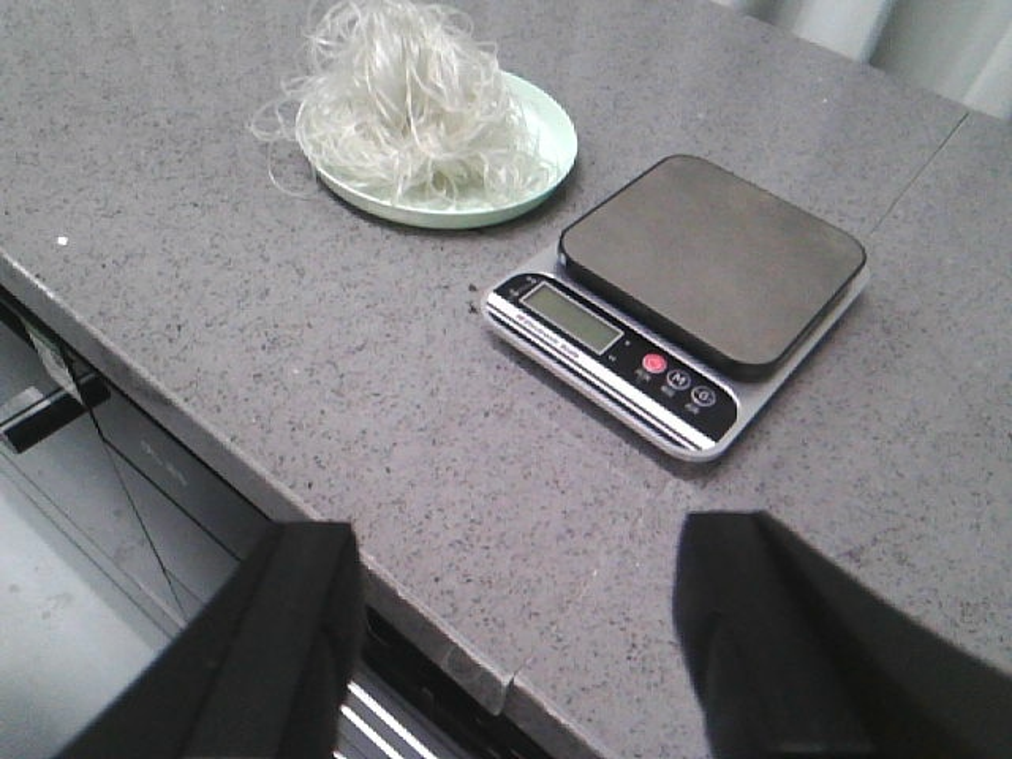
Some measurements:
Hey, how wide's the scale at (x=683, y=299) (centimeters)? -> Roughly 14.1 cm.
Find the distance between the scale at (x=683, y=299) and the camera. Measure in centimeters. -> Roughly 40.6 cm.
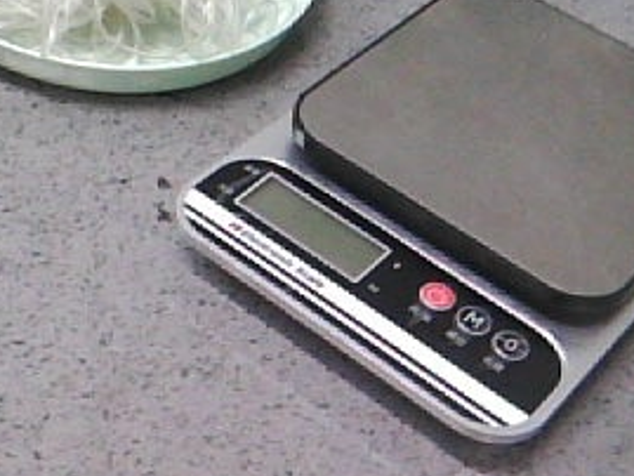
Find the distance between the scale at (x=479, y=199) and the camera. Measure in centimeters. -> Roughly 40.1 cm.
